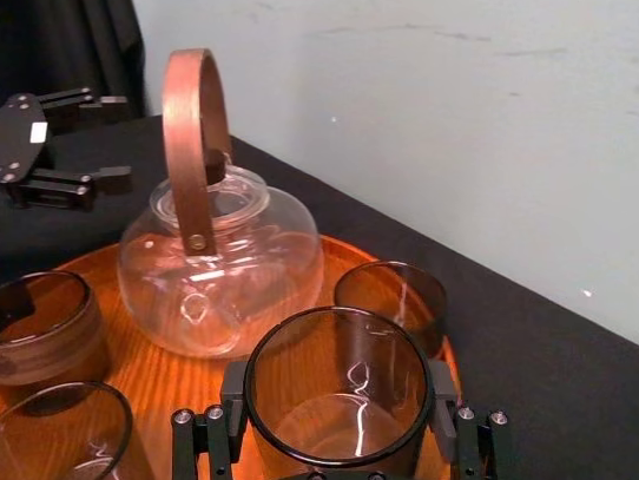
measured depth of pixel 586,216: 31.9 cm
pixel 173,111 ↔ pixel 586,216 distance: 27.7 cm
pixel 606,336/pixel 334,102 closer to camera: pixel 606,336
